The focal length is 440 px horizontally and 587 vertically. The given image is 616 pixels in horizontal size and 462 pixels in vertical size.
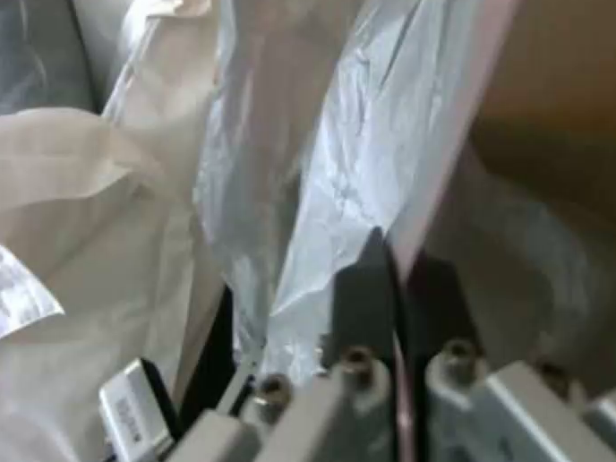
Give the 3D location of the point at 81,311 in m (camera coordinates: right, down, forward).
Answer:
(-0.230, 0.061, 0.477)

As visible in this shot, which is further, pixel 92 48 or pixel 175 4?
pixel 92 48

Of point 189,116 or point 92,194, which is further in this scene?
point 189,116

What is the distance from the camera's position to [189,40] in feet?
1.999

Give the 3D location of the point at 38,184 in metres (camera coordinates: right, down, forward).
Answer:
(-0.233, -0.031, 0.405)

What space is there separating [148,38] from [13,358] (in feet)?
1.059

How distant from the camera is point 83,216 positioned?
0.434 m

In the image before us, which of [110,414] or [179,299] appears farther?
[179,299]

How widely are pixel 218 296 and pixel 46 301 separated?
0.650 feet

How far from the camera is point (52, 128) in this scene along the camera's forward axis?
44.0 centimetres

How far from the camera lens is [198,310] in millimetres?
538

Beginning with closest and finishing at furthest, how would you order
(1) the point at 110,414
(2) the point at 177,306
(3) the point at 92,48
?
(1) the point at 110,414, (2) the point at 177,306, (3) the point at 92,48

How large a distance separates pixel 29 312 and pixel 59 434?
0.329 ft

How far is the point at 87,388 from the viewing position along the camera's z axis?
1.539ft

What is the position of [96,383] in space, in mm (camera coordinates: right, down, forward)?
(-214, 116, 473)

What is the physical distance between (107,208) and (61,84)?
253 millimetres

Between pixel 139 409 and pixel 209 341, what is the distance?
30.7 centimetres

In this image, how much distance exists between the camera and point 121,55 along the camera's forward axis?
2.187ft

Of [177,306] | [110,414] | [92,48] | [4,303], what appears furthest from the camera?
[92,48]

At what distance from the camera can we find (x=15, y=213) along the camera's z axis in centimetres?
38.6

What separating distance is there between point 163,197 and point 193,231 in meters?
0.047

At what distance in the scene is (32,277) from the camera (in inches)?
15.31

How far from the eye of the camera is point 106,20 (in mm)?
661
